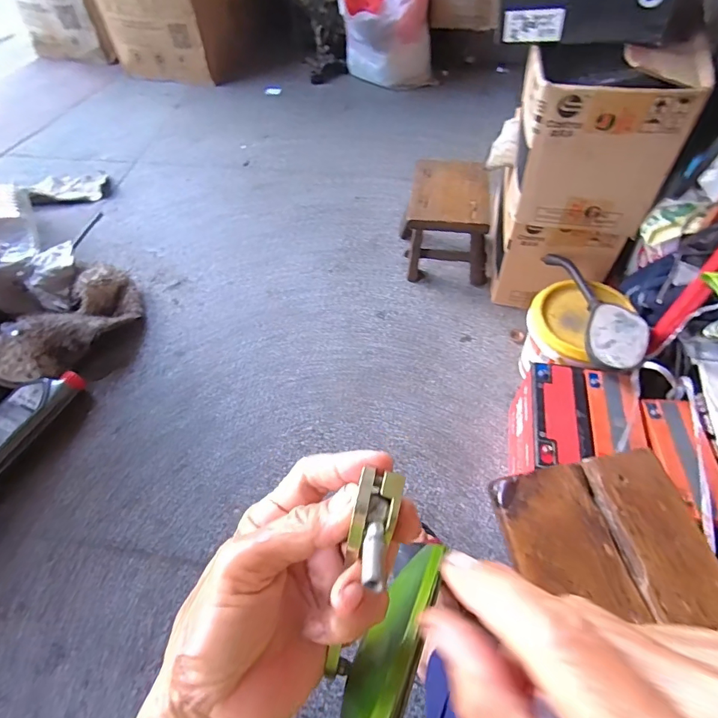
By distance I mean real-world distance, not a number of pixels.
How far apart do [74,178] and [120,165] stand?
0.135 metres

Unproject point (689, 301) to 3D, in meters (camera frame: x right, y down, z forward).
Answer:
(0.469, -0.081, 0.627)

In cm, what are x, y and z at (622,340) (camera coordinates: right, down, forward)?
(40.7, -2.8, 68.0)

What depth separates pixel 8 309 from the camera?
3.050 ft

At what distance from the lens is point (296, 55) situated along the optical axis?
173.7 cm

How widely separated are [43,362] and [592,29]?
1.102m

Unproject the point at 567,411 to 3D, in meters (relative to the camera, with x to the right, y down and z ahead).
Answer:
(0.310, 0.079, 0.657)

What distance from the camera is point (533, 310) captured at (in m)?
0.790

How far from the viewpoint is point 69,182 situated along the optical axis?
50.70 inches

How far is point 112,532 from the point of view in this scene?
737 millimetres

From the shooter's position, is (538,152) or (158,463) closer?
(538,152)

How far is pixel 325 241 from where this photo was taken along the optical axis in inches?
44.89

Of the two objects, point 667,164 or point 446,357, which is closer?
point 667,164

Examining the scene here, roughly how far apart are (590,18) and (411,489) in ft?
2.500

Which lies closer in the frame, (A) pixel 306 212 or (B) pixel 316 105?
(A) pixel 306 212

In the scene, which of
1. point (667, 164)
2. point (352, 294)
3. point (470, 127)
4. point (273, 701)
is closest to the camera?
point (273, 701)

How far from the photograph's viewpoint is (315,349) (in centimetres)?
95.2

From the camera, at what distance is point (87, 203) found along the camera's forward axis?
1.252 m

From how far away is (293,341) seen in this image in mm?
966

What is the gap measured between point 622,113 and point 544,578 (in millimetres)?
600

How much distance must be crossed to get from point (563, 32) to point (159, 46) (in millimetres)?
1504

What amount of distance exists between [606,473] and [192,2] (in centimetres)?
181.8

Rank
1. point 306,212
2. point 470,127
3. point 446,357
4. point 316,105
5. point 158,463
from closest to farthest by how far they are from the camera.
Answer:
point 158,463 < point 446,357 < point 306,212 < point 470,127 < point 316,105
